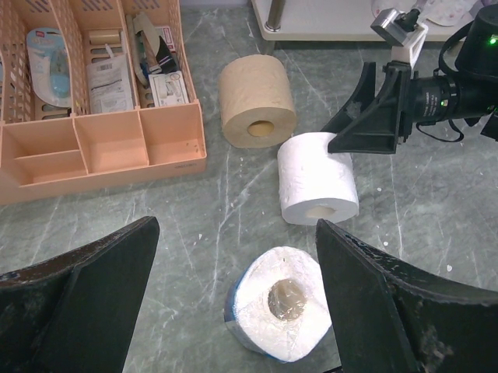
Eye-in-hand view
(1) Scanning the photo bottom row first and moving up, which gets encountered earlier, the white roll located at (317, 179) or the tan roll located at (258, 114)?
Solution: The white roll.
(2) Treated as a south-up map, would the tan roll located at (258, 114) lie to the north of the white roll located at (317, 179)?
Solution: No.
